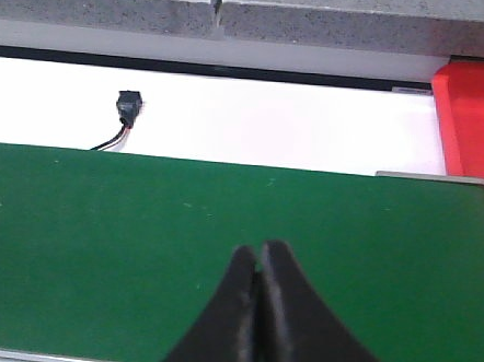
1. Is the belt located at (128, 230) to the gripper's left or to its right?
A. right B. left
B.
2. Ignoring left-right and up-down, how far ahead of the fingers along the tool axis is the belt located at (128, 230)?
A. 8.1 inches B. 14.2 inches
A.
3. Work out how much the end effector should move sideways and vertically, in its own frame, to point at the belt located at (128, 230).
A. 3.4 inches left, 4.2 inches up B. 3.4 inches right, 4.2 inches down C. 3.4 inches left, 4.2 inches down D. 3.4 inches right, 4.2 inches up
C.
